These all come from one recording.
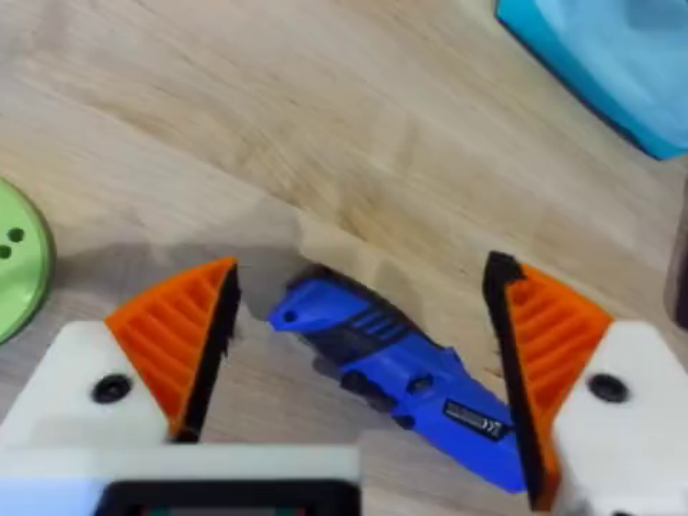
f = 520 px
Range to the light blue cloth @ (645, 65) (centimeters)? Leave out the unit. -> 36.7
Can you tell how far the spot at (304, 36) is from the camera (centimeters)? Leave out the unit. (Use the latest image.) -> 31.3
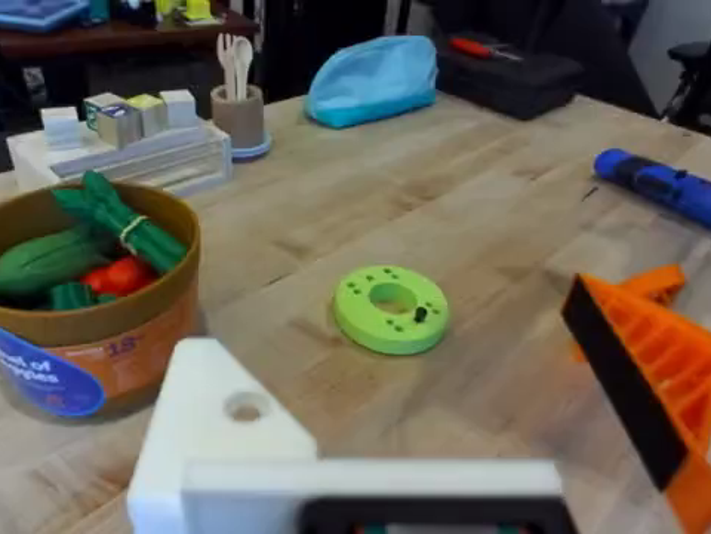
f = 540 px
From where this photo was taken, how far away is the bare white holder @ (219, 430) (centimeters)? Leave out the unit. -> 9.9
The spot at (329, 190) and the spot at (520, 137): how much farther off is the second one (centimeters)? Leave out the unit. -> 18.6
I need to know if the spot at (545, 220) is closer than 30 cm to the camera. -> no
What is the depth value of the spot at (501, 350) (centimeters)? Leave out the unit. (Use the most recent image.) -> 42.2
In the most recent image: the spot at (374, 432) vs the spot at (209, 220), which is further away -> spot at (209, 220)
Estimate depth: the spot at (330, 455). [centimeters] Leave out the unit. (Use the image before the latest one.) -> 11.4
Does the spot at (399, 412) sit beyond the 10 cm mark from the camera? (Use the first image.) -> yes
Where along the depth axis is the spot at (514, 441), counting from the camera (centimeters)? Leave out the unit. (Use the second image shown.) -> 35.5
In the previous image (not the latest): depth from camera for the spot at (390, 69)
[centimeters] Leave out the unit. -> 33.8
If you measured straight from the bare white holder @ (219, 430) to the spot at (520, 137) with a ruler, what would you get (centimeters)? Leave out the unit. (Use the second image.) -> 75.2
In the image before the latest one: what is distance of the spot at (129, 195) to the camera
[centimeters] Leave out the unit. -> 27.0
